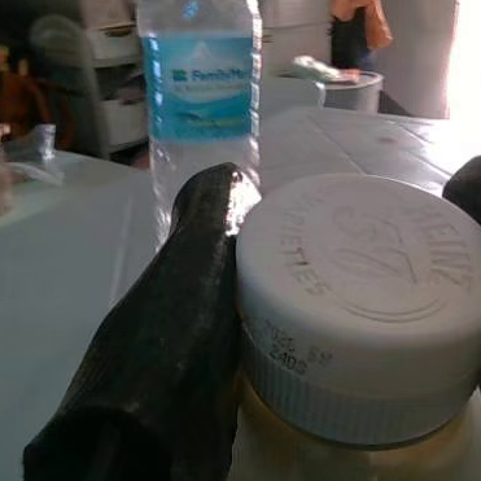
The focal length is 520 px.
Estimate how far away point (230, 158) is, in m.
0.26
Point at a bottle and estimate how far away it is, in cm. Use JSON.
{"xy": [199, 20], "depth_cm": 23.6}
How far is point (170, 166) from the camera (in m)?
0.26
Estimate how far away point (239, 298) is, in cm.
6.8
